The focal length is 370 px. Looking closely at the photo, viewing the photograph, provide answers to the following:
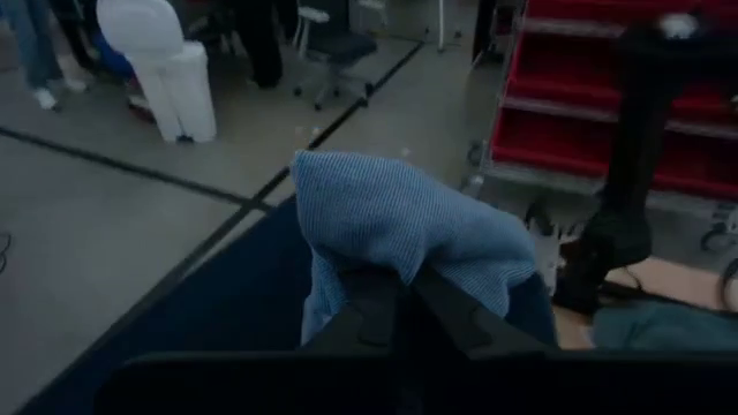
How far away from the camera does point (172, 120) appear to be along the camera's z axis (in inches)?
88.24

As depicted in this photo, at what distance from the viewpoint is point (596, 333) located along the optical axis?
539mm

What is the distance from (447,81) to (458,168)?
1325mm

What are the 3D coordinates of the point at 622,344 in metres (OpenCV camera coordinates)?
(0.349, 0.184, 0.515)

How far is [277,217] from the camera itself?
37.0 cm

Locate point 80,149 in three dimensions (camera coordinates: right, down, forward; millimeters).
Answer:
(-1854, -398, 2349)

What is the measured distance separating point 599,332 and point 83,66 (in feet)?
12.014

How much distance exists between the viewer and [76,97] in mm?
2931

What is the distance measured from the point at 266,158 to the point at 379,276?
7.476ft

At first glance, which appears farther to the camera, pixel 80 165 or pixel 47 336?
pixel 80 165

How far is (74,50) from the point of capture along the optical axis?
271.5cm

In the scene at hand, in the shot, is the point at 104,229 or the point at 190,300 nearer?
the point at 190,300

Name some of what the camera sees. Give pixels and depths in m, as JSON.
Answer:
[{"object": "blue cloth", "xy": [403, 225], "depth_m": 0.089}]

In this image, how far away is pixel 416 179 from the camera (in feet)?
0.308

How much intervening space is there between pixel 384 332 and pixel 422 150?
2307 mm

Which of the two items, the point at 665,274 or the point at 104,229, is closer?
the point at 665,274

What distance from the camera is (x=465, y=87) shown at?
3.079 meters

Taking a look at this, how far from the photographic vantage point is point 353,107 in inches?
108.09
